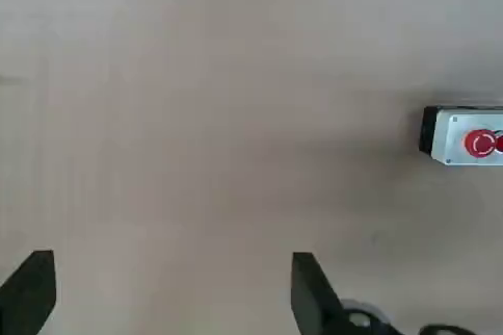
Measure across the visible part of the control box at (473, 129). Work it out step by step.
Physical size ≈ 7.8 cm
Edges: (473, 107), (473, 164)
Size in the image = 164 − 107 = 57 px
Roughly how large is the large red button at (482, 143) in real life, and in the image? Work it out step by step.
Physical size ≈ 3.7 cm
Edges: (465, 143), (495, 143)
Size in the image = 495 − 465 = 30 px
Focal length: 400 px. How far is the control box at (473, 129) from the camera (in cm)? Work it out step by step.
Distance = focal length × physical size ÷ size in the image = 400 × 7.8 ÷ 57 = 54.7 cm
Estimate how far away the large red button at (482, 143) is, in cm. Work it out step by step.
Distance = focal length × physical size ÷ size in the image = 400 × 3.7 ÷ 30 = 49.3 cm
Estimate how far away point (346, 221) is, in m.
0.637
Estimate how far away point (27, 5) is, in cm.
56.4
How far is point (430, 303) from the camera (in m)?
0.670
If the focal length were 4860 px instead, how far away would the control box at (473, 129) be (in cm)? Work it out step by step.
Distance = focal length × physical size ÷ size in the image = 4860 × 7.8 ÷ 57 = 665.1 cm
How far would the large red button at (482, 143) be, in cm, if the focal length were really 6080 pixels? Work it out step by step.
Distance = focal length × physical size ÷ size in the image = 6080 × 3.7 ÷ 30 = 749.9 cm
